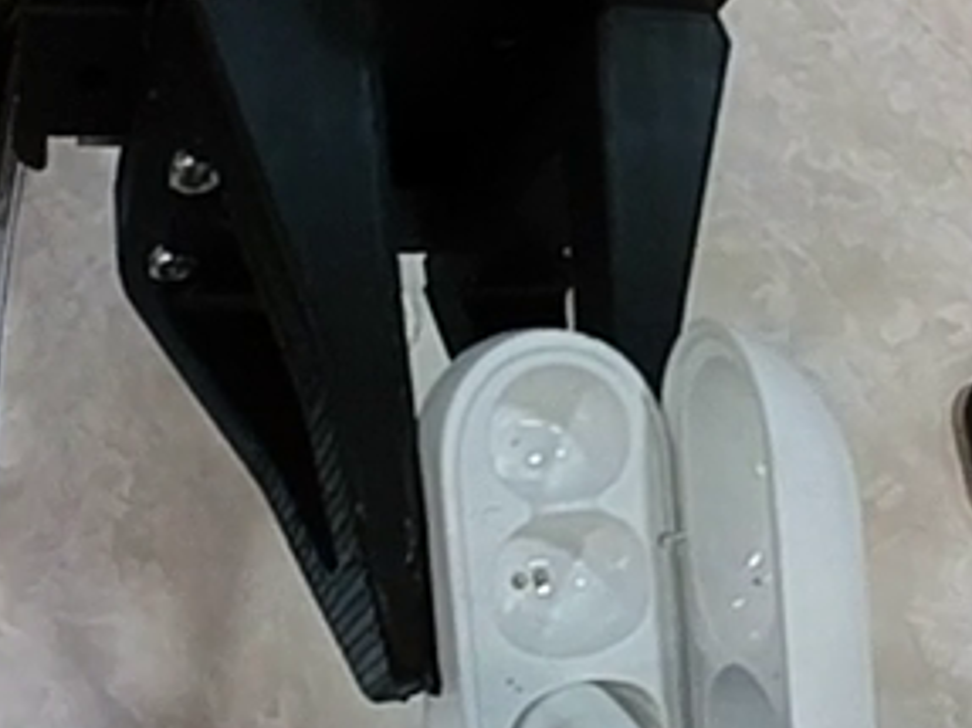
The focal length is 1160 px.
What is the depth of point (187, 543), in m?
0.371
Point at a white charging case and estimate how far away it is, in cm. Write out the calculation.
Location: (648, 567)
Endpoints: (437, 633), (867, 628)
Apparent span = √((867 − 437)² + (633 − 628)²) = 430 px
Actual span ≈ 4.0 cm
Distance = focal length × actual span / apparent span = 1160 × 4.0 / 430 = 10.8 cm
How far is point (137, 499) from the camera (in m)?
0.374
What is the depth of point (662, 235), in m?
0.133
